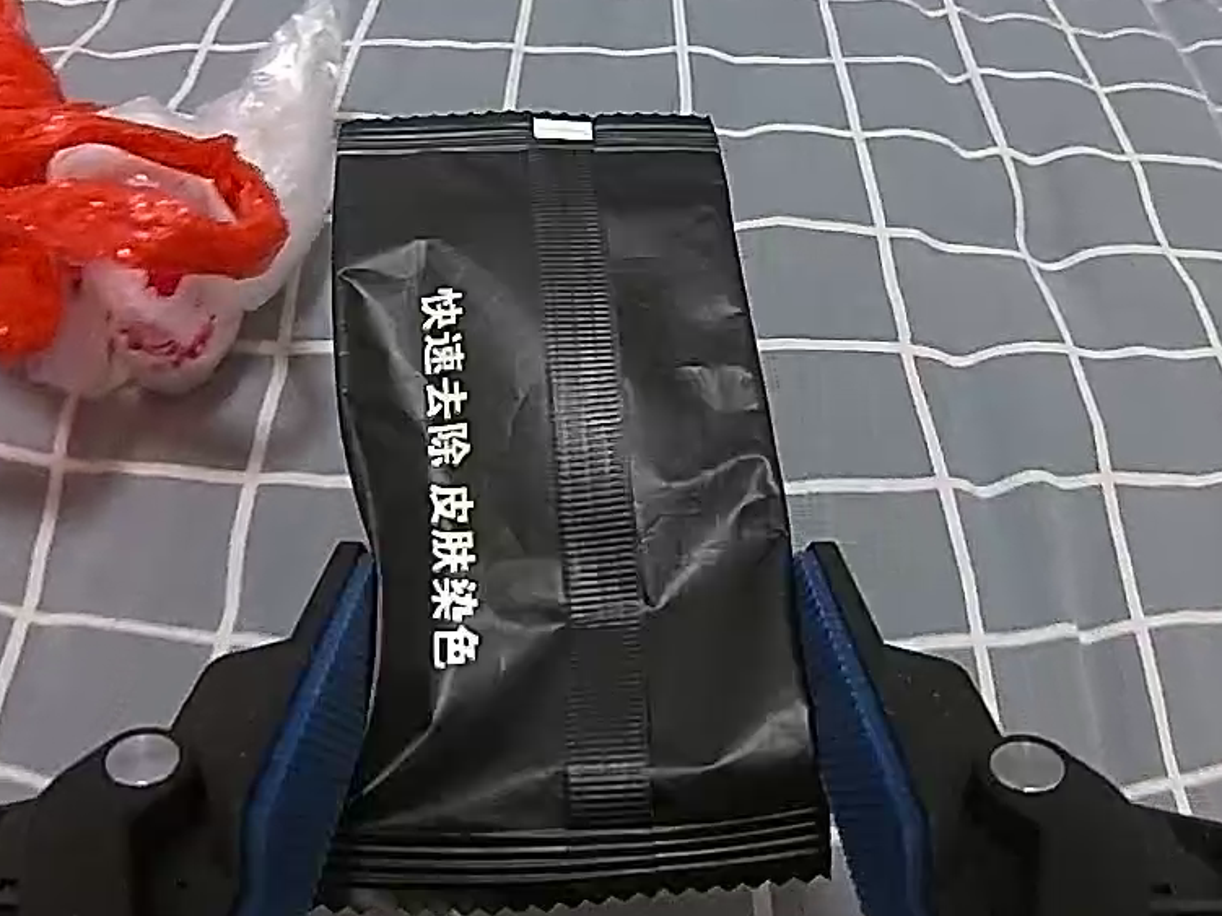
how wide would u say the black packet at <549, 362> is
Approximately 53 millimetres.
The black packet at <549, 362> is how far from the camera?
Approximately 133 millimetres.
